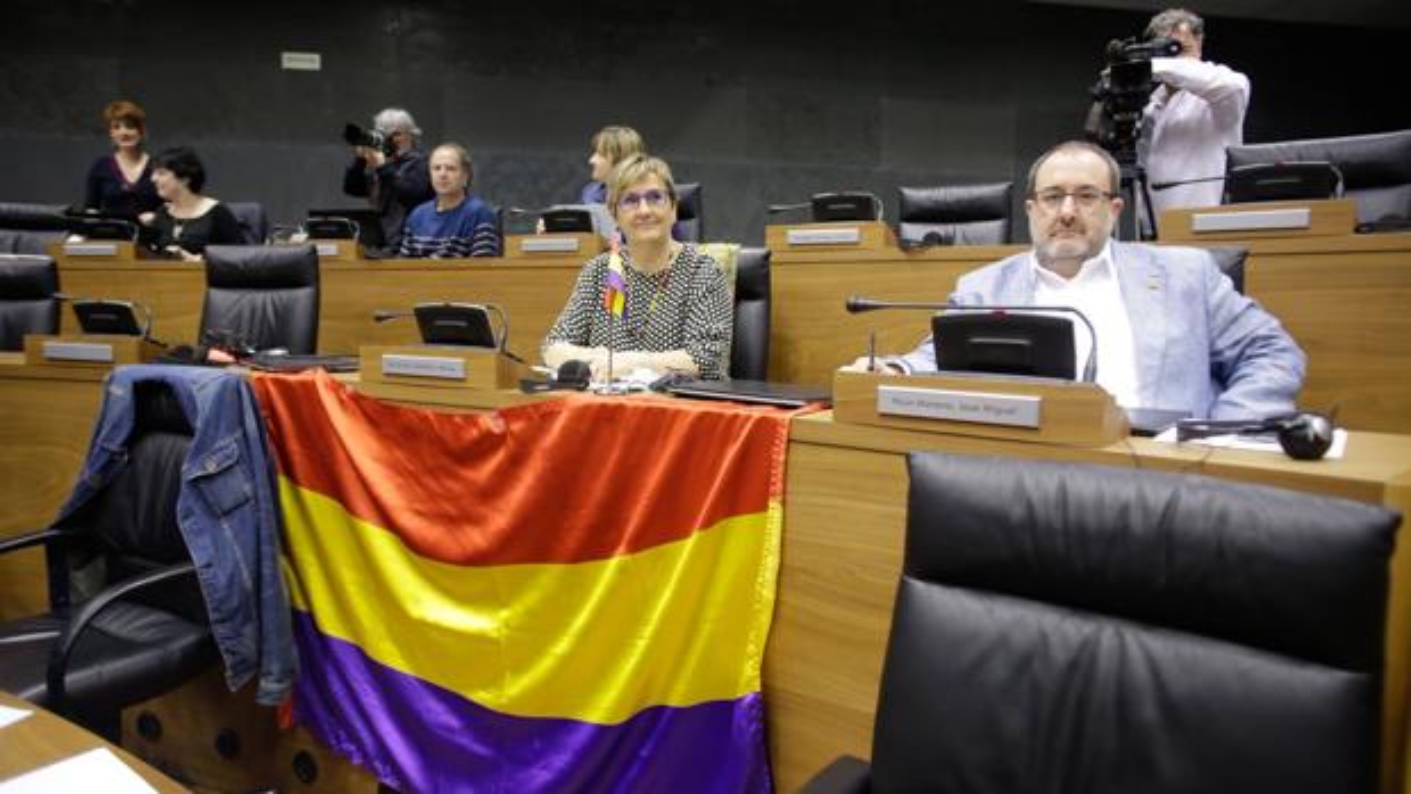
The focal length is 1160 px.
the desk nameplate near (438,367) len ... 0.33 metres.
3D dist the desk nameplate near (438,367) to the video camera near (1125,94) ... 2.55 metres.
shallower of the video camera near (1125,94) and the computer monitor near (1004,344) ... The computer monitor.
